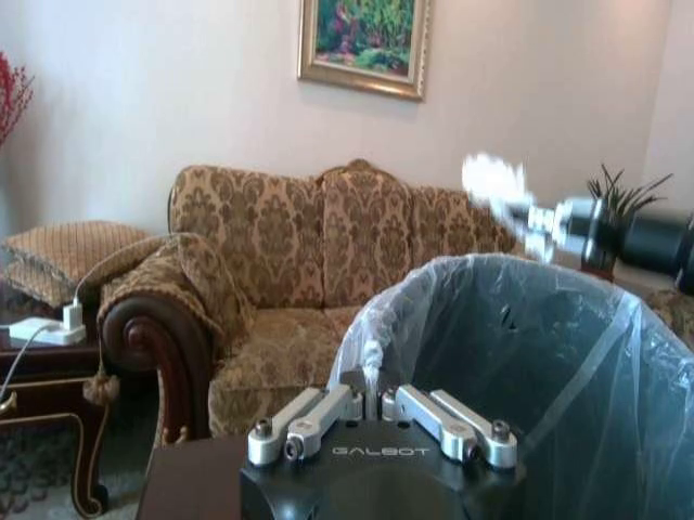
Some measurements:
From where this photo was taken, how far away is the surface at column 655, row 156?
Roughly 296.8 cm from the viewpoint.
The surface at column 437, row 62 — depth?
The camera is 234.2 cm from the surface at column 437, row 62.
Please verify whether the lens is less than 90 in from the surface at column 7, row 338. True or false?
true
